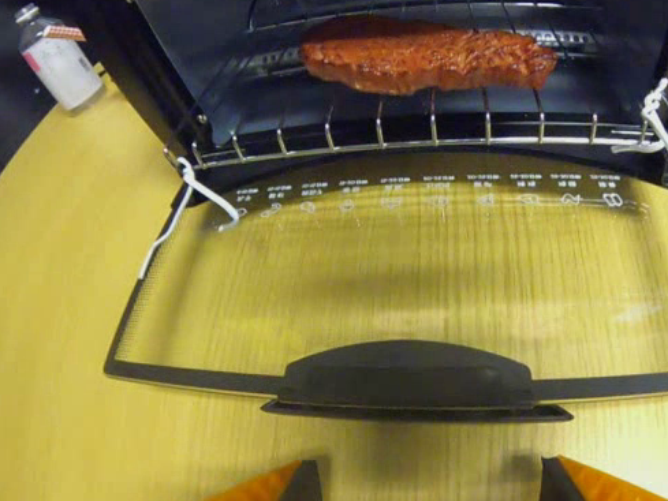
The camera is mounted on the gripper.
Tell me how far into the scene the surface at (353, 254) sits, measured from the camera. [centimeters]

Looks like 21.5 cm.

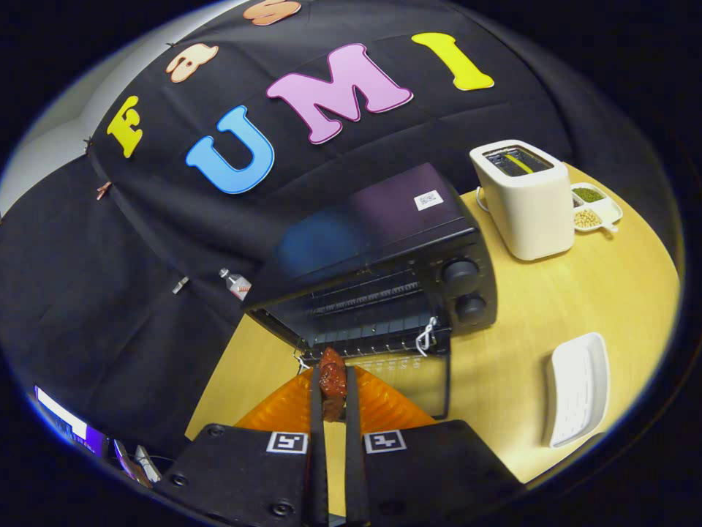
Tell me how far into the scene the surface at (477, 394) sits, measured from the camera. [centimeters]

Looks like 21.2 cm.

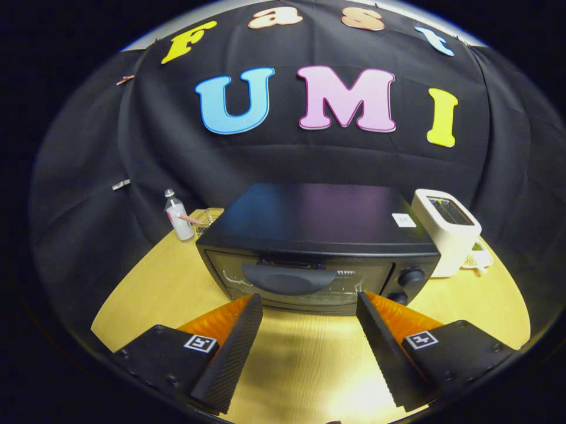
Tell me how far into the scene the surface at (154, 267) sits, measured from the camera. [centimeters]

Looks like 48.8 cm.

